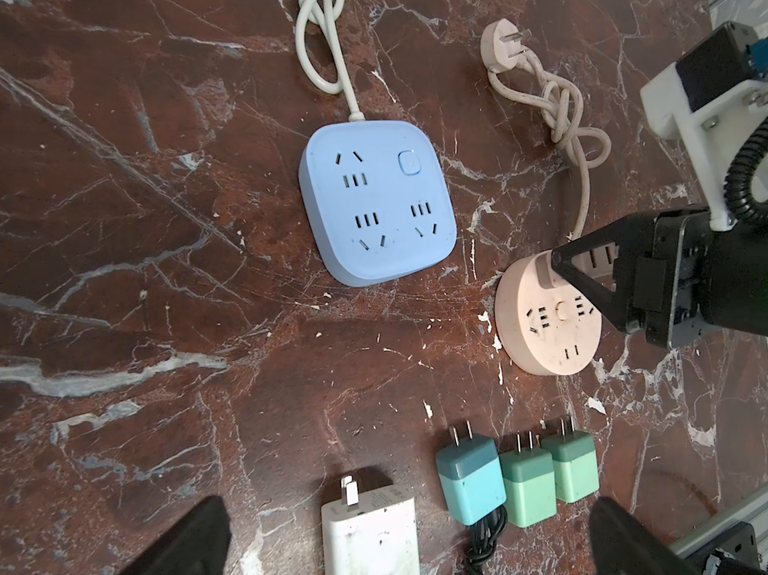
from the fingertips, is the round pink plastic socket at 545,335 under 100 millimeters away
No.
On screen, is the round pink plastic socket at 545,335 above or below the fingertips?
Above.
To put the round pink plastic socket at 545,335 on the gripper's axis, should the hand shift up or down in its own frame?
Down.
